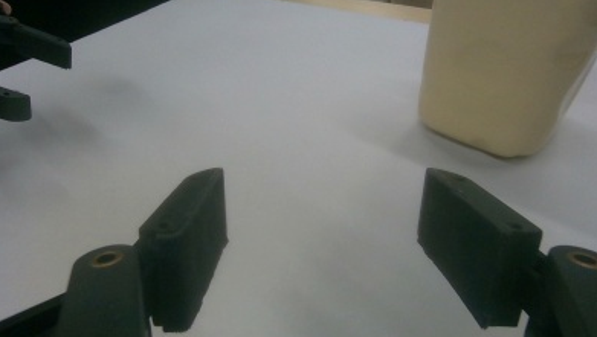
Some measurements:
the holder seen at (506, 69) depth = 181 millimetres
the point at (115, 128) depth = 302 millimetres
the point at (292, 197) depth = 221 millimetres
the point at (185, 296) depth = 69 millimetres
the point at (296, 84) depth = 321 millimetres
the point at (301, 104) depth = 297 millimetres
